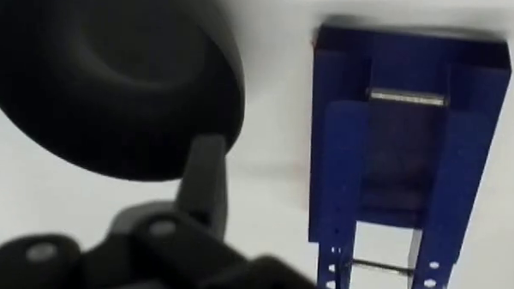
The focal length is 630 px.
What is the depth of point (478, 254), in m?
0.528
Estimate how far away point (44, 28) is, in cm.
41.3
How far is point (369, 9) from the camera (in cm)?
40.6
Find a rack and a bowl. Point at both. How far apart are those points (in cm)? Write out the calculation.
Rack: pixel (343, 156), depth ≈ 43.5 cm
Bowl: pixel (128, 45), depth ≈ 44.8 cm
Gap across the image ≈ 17.1 cm
Depth gap = 44.8 − 43.5 = 1.3 cm
Straight-line distance = √(gap across the image² + depth gap²) = √(17.1² + 1.3²) = 17.1 cm
